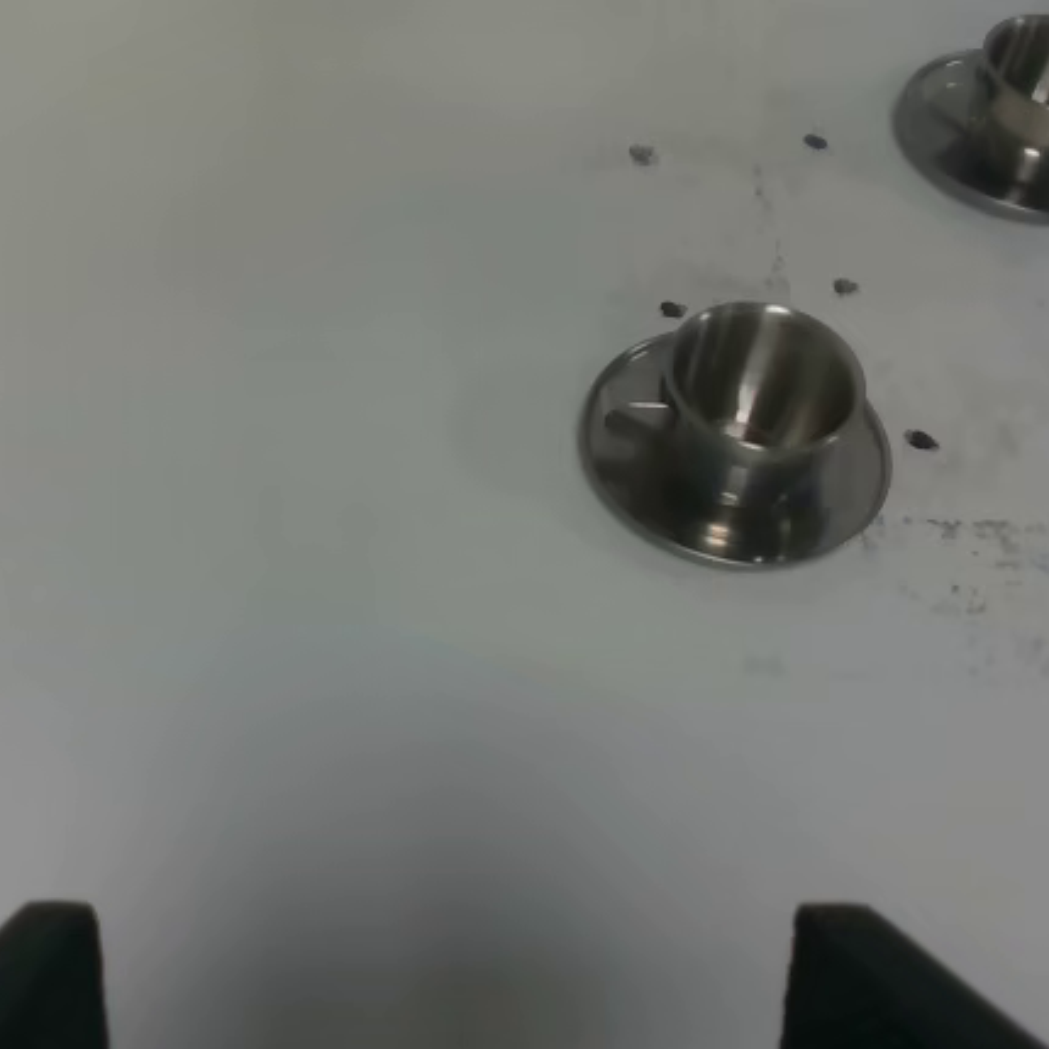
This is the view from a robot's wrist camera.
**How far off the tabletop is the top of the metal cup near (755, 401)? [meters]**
Its top is 0.042 meters up.

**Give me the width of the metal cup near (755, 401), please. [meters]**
0.055 meters wide.

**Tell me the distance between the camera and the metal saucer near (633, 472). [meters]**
The camera is 0.443 meters from the metal saucer near (633, 472).

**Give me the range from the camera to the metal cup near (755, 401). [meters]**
Roughly 0.447 meters from the viewpoint.

